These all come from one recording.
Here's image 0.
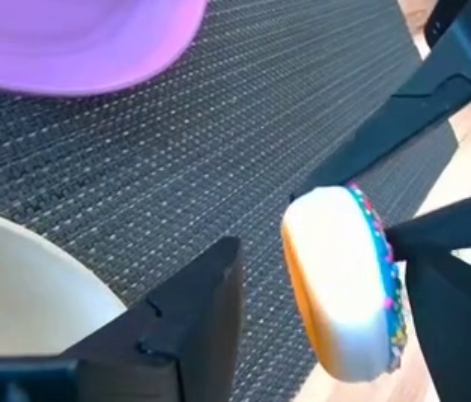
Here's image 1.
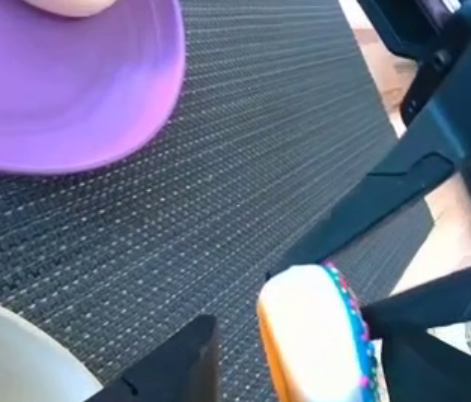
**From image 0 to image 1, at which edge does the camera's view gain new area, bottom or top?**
top

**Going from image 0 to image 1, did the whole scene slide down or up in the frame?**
down

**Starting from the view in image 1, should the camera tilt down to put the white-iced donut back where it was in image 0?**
yes

